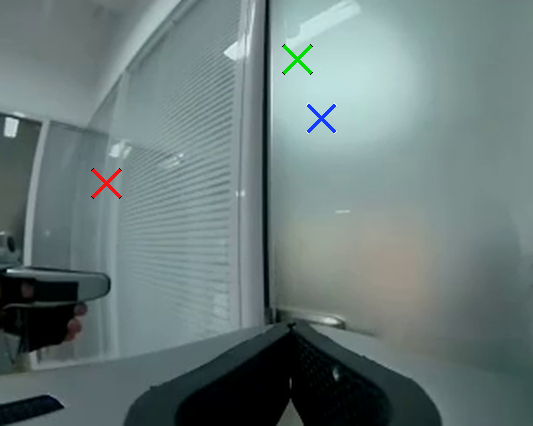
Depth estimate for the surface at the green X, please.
Approx. 54.0 centimetres.
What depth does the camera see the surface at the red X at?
Approx. 137.7 centimetres.
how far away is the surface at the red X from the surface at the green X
Approx. 131.2 centimetres.
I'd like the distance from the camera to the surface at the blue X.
Approx. 48.9 centimetres.
